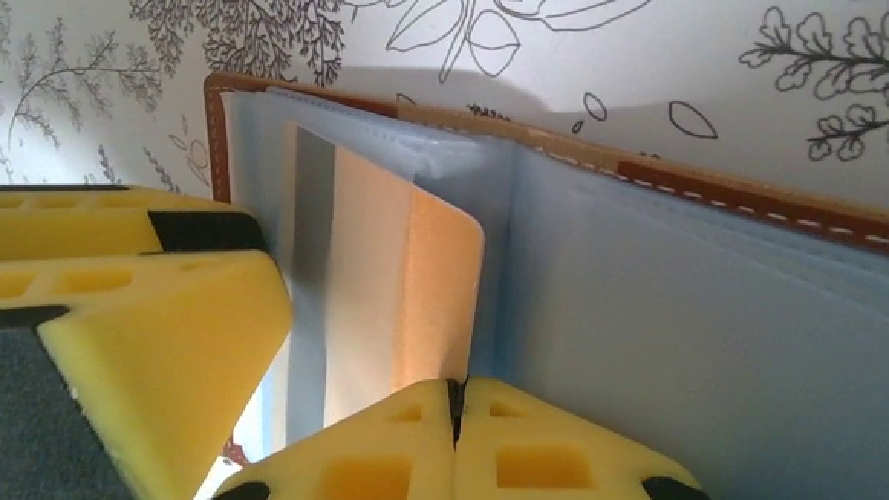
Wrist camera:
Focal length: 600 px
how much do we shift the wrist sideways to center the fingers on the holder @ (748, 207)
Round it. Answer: Close to 4cm to the right.
